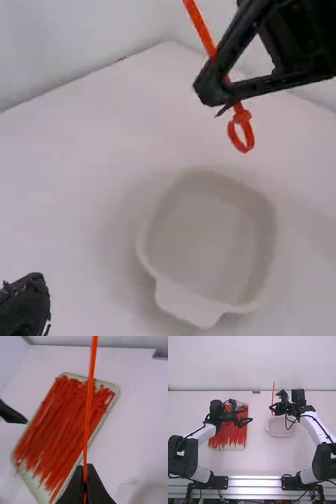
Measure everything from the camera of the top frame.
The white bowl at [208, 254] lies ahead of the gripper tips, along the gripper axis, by 22.9 cm.
